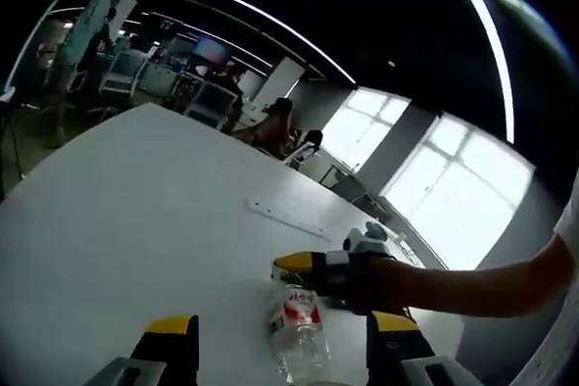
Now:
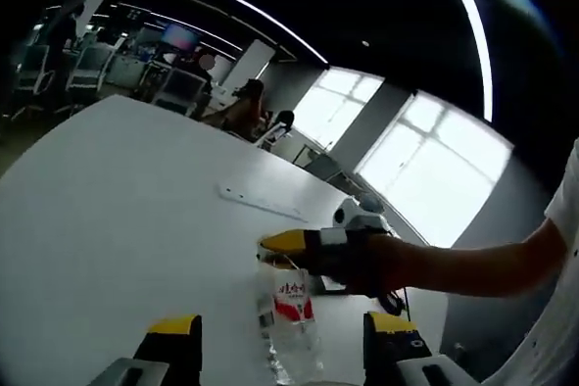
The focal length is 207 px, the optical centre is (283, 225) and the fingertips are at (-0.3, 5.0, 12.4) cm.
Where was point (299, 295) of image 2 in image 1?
[306, 302]
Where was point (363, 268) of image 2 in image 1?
[367, 288]
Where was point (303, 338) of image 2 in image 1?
[310, 341]
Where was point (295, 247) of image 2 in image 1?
[304, 266]
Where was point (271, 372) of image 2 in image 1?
[280, 374]
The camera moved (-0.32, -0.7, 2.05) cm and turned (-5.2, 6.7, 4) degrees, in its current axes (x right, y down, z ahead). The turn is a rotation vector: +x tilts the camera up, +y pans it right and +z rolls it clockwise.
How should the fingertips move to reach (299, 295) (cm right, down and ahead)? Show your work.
In image 1: (306, 302)
Lens distortion: too large to triangulate
Depth by eye ≈ 21.1 cm
Right of the camera ≈ 1.7 cm
Down from the camera ≈ 7.4 cm
From the fingertips = (right, down, depth) - fingertips = (1.7, 7.4, 21.1) - (-0.3, 5.0, 12.4) = (2.0, 2.4, 8.7) cm
Is that point where the fingertips would close? no
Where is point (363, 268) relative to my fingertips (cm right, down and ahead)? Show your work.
In image 1: (367, 288)
Lens distortion: too large to triangulate
Depth by eye ≈ 25.4 cm
Right of the camera ≈ 10.7 cm
Down from the camera ≈ 5.7 cm
From the fingertips = (right, down, depth) - fingertips = (10.7, 5.7, 25.4) - (-0.3, 5.0, 12.4) = (11.0, 0.7, 13.0) cm
Is that point where the fingertips would close? no
